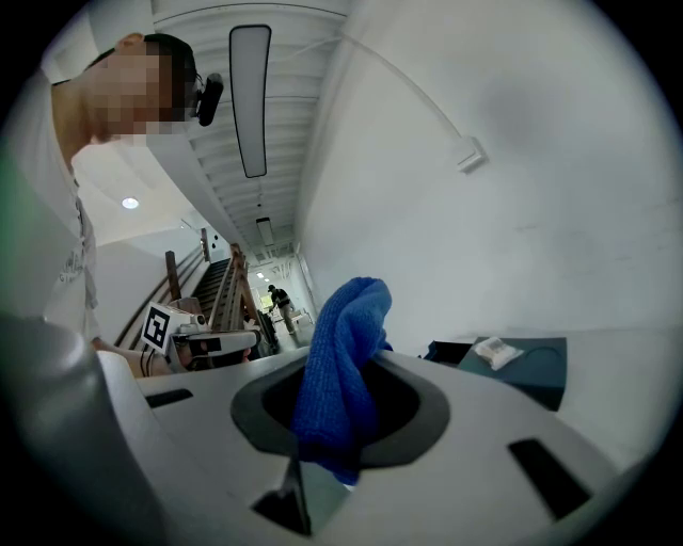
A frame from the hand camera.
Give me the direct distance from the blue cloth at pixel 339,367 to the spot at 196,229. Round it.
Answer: 6.0 m
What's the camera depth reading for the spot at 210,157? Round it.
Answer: 1.1 m
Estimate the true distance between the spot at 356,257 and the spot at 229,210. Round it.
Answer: 2.1 m
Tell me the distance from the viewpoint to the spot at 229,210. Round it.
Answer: 2.0 m
